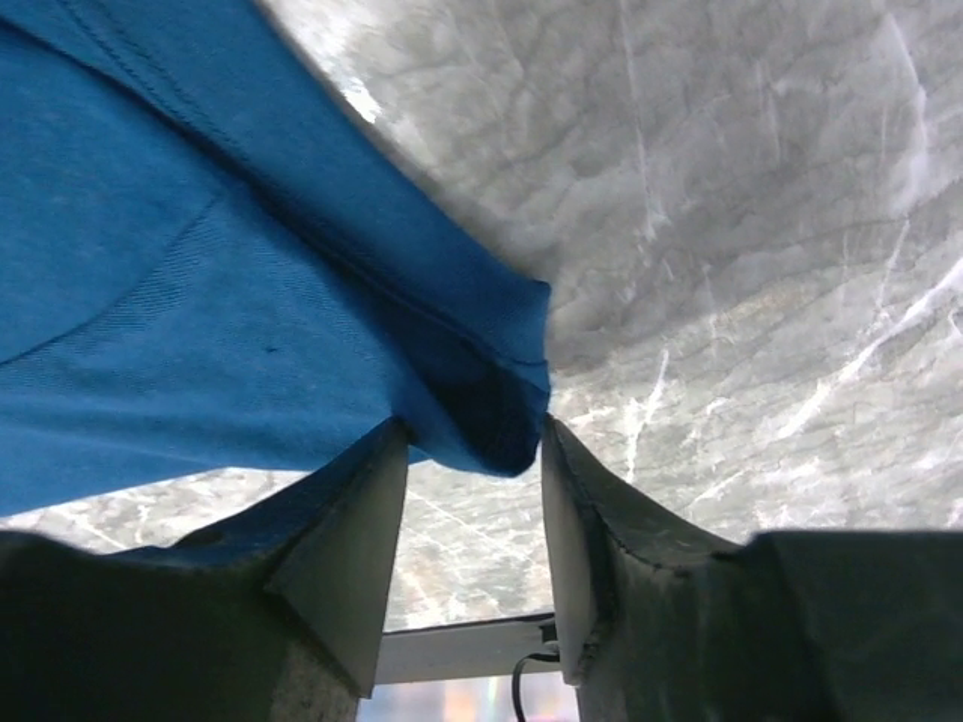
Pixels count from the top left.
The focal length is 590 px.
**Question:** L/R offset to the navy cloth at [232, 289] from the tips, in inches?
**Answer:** 1.9 in to the left

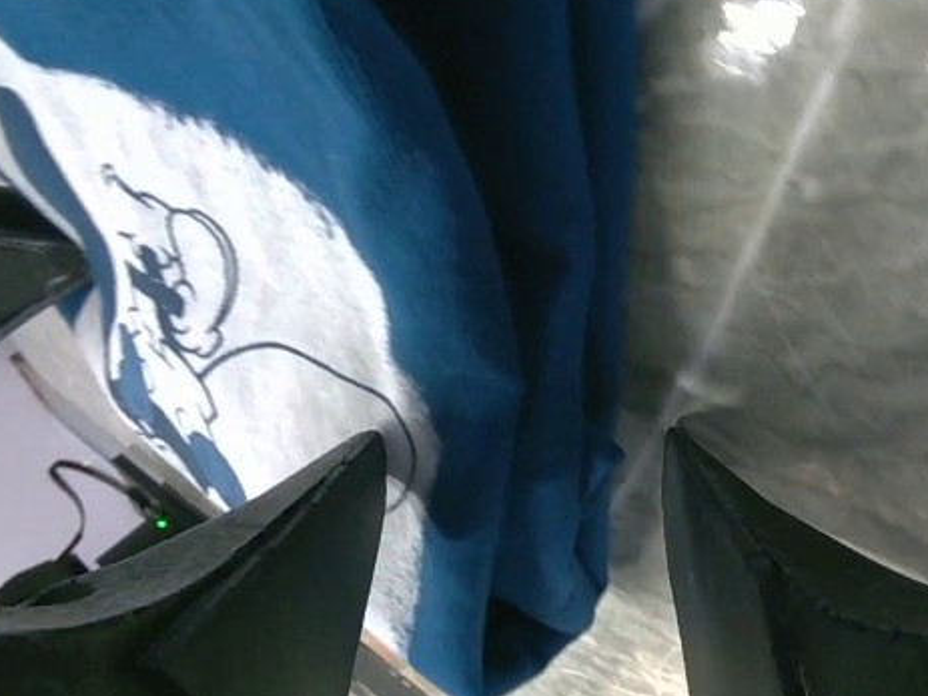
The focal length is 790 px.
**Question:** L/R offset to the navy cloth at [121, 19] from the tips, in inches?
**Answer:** 2.4 in to the left

